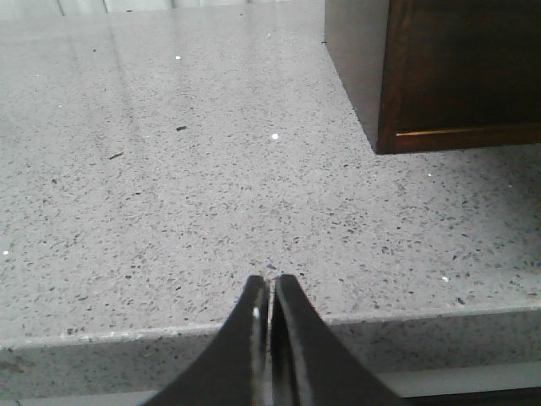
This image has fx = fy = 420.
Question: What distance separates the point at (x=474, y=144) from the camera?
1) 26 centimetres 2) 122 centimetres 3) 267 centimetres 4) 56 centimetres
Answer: 1)

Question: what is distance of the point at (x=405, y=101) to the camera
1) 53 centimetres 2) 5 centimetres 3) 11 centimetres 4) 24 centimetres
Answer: 4)

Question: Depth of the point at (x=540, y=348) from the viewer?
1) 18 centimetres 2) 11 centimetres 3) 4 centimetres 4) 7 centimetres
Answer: 1)

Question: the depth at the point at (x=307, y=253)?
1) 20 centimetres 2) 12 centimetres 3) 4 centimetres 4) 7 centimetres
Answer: 1)

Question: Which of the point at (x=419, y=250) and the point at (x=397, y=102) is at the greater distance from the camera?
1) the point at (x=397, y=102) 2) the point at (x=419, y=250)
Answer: 1)

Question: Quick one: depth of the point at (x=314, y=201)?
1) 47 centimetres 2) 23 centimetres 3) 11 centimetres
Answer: 2)

